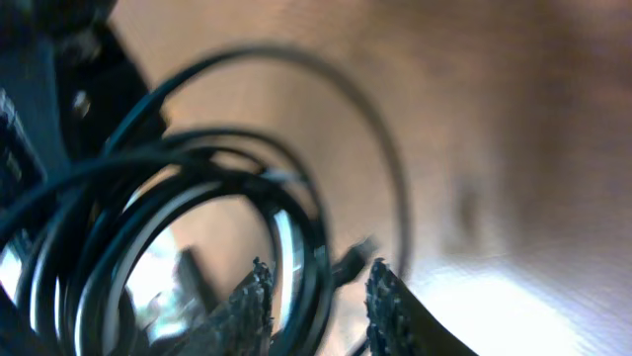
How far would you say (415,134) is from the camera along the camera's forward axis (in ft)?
0.838

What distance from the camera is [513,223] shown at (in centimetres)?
19.4

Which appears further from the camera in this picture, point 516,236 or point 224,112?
point 224,112

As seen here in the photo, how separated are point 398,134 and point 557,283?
0.481 feet

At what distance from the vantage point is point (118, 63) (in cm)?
14.8

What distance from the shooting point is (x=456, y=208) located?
0.222 m

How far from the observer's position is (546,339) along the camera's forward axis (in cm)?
17.4

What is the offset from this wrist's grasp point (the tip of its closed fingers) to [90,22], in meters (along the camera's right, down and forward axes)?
(-0.095, -0.101, 0.041)

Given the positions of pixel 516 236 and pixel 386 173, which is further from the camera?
pixel 386 173

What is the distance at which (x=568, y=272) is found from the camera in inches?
6.72

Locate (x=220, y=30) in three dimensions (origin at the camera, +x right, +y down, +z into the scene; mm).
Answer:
(-179, -283, 619)

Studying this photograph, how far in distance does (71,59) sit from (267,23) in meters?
0.395

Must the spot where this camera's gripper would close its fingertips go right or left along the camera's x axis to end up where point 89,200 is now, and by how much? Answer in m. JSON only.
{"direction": "left", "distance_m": 0.064}

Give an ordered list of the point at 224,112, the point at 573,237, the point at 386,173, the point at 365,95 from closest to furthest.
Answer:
the point at 573,237 < the point at 386,173 < the point at 365,95 < the point at 224,112

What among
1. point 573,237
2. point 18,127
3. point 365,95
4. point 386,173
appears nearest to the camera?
point 18,127

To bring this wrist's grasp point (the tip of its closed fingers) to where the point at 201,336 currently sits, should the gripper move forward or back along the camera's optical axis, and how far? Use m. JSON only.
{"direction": "back", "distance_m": 0.032}

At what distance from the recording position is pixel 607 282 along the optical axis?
0.521ft

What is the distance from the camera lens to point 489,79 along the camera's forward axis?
0.711ft

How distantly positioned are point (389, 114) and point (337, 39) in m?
0.122

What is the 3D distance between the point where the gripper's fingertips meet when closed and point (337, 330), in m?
0.224

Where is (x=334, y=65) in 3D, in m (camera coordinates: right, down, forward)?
(0.023, -0.119, 0.344)

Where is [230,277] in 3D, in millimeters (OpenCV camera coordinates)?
(-119, 146, 462)

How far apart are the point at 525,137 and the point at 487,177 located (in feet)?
0.107

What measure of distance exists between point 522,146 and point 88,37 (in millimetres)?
237

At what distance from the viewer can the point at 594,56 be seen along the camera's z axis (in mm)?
174

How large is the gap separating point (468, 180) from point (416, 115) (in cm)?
6.9

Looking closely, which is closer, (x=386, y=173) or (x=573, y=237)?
(x=573, y=237)
